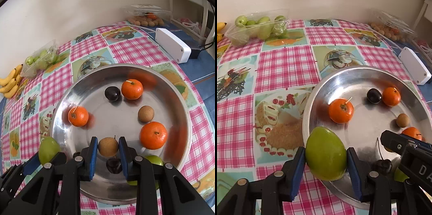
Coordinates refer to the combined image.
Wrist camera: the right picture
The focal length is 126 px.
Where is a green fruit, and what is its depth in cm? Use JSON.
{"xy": [325, 154], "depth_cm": 9.8}
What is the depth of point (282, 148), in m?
0.162
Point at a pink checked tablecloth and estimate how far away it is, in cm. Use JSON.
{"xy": [285, 69], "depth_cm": 22.3}
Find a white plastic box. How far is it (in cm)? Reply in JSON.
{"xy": [415, 66], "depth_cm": 25.0}
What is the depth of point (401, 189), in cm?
6.2
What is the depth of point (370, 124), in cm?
19.3
